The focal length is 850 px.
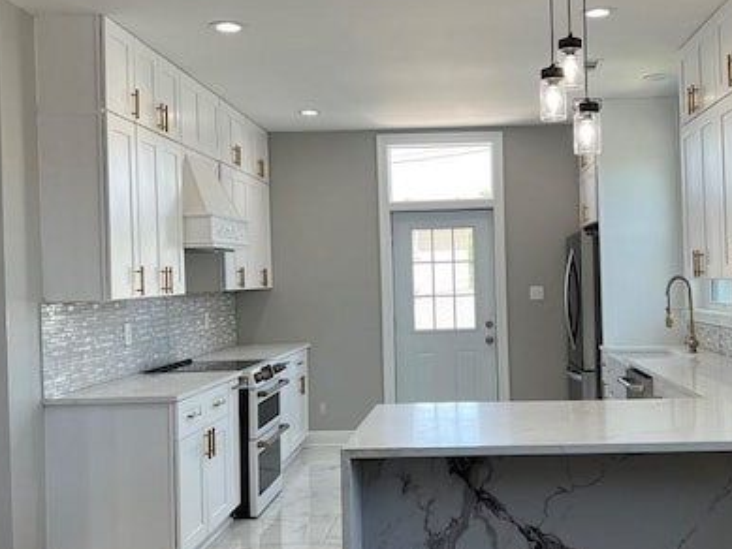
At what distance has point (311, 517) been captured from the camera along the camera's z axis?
16.5 ft

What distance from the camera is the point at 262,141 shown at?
277 inches

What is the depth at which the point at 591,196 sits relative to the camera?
6.03m

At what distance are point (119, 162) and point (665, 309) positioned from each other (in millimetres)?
3542

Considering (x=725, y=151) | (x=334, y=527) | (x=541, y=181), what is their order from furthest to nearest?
1. (x=541, y=181)
2. (x=334, y=527)
3. (x=725, y=151)

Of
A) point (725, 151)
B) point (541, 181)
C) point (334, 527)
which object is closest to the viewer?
point (725, 151)

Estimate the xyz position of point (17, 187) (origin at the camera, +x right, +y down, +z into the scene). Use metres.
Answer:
(-1.48, -0.38, 3.84)

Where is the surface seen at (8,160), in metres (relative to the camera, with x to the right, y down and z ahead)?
(-1.49, -0.48, 3.76)

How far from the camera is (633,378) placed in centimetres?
451

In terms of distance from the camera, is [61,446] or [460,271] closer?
[61,446]

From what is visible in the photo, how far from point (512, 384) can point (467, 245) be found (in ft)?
3.97

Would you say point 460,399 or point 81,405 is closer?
point 81,405

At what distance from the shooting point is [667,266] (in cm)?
561

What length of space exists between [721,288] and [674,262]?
2.29 feet

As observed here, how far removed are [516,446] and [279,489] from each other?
3550 millimetres

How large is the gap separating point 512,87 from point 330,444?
129 inches

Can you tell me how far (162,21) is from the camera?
13.6ft

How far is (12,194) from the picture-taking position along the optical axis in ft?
12.4

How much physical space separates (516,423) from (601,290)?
3.16 metres

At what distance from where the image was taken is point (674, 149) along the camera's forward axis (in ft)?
18.6

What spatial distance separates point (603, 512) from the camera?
275 cm

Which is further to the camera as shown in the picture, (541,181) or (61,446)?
(541,181)

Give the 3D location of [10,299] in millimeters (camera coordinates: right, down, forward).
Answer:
(-1459, 105, 3703)
